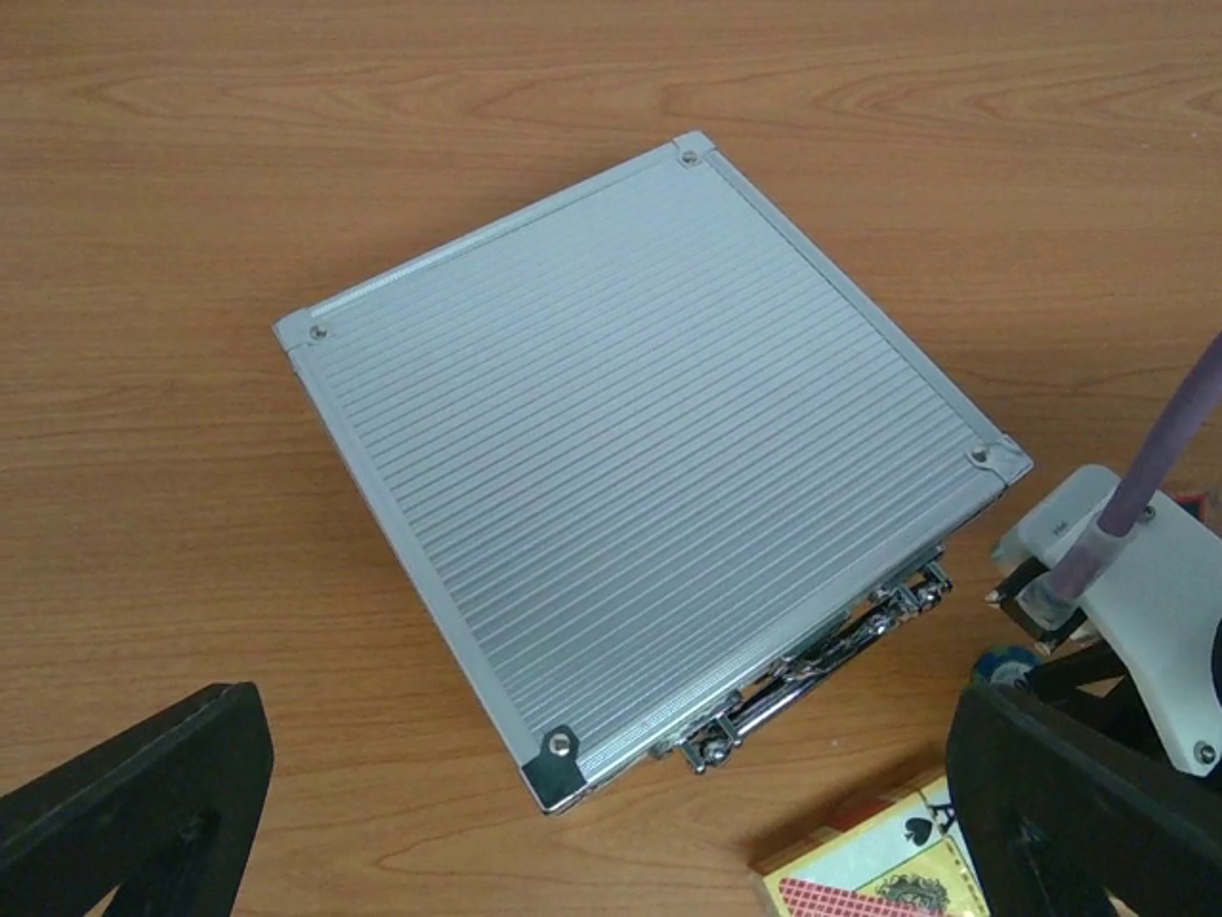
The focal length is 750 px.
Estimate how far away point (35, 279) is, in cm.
35.2
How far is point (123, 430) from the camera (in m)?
0.33
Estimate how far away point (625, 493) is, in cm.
25.2
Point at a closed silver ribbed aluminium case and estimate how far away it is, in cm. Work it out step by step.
Location: (640, 449)
Edge pixels: (417, 589), (893, 321)
Apparent size = sqrt((893 - 417)^2 + (589 - 321)^2) = 546 px
True size: about 20.0 cm
Distance from the camera = focal length * true size / apparent size = 750 * 20.0 / 546 = 27.5 cm
